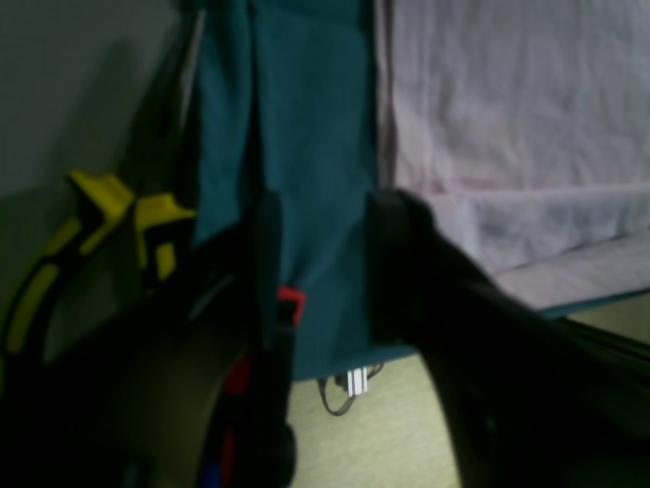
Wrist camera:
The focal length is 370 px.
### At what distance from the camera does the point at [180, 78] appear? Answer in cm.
14.7 cm or so.

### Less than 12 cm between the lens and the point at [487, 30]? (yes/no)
No

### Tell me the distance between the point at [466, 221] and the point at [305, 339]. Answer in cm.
Roughly 11.4 cm in a straight line.

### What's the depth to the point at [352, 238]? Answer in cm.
About 19.7 cm from the camera.

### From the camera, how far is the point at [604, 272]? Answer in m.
It's about 0.276 m away.

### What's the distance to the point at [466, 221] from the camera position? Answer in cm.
Somewhere near 21.3 cm.

